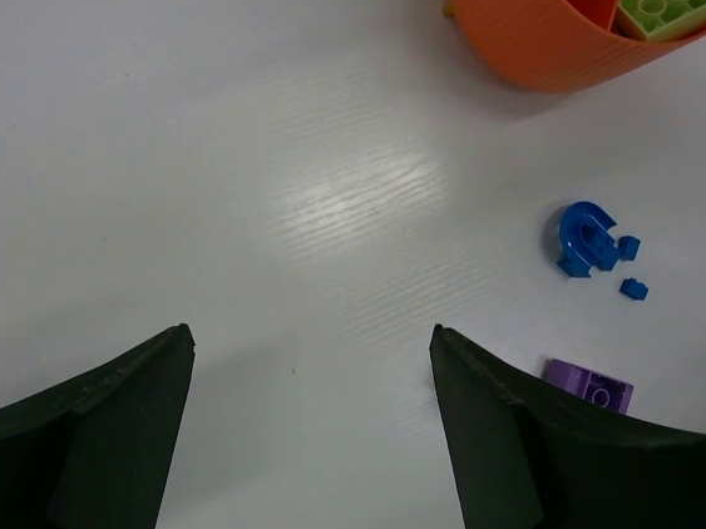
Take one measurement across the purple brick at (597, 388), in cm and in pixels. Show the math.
Actual span ≈ 5.9 cm
Endpoints: (543, 369), (629, 400)
Span in the image = √((629 − 543)² + (400 − 369)²) = 91 px
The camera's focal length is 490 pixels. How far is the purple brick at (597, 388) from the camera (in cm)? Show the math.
Distance = focal length × actual span ÷ span in the image = 490 × 5.9 ÷ 91 = 31.8 cm
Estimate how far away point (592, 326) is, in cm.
34.3
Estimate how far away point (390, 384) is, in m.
0.313
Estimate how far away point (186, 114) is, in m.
0.284
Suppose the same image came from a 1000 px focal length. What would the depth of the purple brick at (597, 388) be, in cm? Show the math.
Distance = focal length × actual span ÷ span in the image = 1000 × 5.9 ÷ 91 = 64.8 cm
